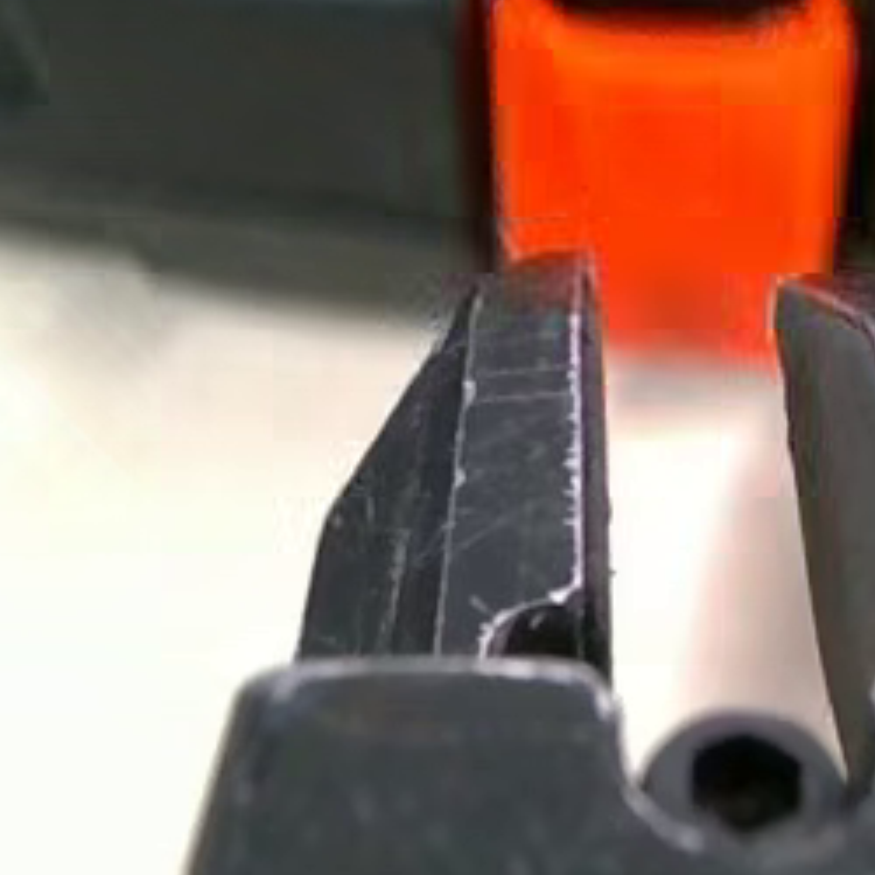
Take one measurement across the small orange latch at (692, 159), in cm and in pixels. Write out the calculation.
True size ≈ 3.0 cm
Endpoints: (495, 150), (845, 166)
Size in pixels = √((845 - 495)² + (166 - 150)²) = 350 px
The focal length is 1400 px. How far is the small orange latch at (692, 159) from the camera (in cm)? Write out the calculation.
Depth = focal length × true size / size in pixels = 1400 × 3.0 / 350 = 12.0 cm
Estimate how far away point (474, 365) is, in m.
0.081
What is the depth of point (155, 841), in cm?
14.2
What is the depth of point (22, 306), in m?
0.177
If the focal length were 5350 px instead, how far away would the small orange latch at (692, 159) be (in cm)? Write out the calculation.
Depth = focal length × true size / size in pixels = 5350 × 3.0 / 350 = 45.9 cm
